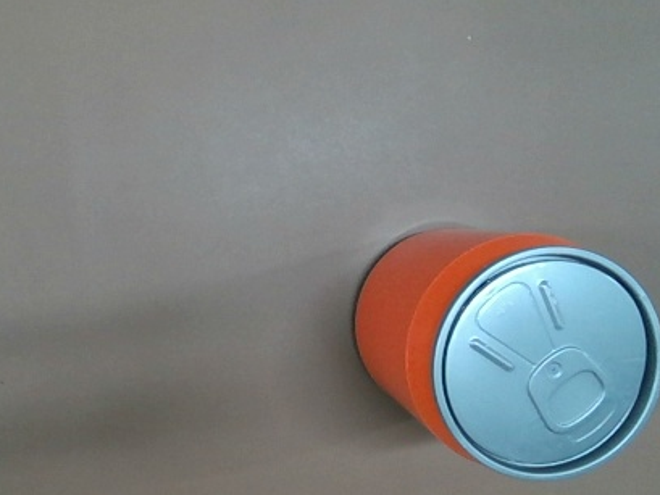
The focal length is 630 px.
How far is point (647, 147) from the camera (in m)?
0.62
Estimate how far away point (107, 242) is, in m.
0.60
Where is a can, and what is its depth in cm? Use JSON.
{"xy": [517, 342], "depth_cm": 43.1}
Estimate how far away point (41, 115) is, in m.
0.58
